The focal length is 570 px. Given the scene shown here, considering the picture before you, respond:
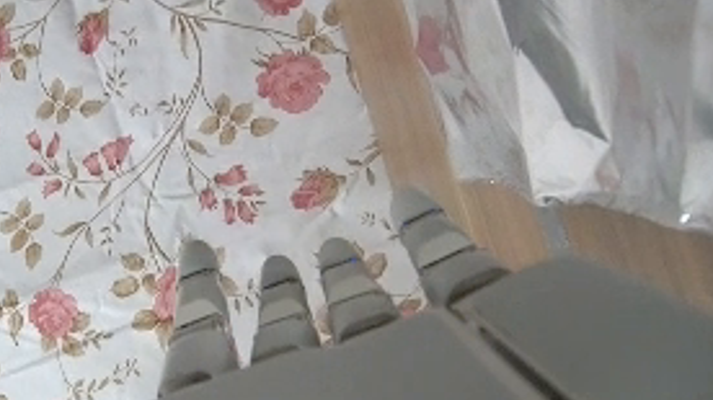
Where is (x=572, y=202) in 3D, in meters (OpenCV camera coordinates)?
(0.068, 0.001, 0.226)

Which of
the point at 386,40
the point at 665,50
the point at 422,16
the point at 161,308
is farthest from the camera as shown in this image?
the point at 161,308

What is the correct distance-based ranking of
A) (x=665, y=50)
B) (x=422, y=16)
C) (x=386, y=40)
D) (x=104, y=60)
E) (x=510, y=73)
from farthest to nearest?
(x=104, y=60), (x=386, y=40), (x=422, y=16), (x=510, y=73), (x=665, y=50)

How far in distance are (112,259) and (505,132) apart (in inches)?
15.18

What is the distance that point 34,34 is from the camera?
1.772ft

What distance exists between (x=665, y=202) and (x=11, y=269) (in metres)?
0.522

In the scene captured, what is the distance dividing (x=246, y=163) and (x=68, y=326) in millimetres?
221

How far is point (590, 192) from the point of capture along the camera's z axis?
0.215m

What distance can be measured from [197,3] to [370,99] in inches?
7.82

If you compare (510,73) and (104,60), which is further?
(104,60)

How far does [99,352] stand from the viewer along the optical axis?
488mm

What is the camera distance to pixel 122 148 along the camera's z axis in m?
0.532

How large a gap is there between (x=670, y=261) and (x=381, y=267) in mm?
329

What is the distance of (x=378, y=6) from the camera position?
42.3 cm

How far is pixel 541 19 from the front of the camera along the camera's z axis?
0.206 meters

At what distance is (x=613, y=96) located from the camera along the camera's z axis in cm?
18.8

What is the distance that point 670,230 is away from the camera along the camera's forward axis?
0.651 feet

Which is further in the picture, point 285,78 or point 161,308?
point 285,78

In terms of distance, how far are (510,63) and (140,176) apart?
0.394 metres

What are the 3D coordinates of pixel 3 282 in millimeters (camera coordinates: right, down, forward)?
(-341, 75, 493)

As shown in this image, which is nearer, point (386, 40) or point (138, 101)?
point (386, 40)

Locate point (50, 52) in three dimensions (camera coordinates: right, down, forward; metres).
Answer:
(-0.315, -0.144, 0.541)

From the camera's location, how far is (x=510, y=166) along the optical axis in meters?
0.257
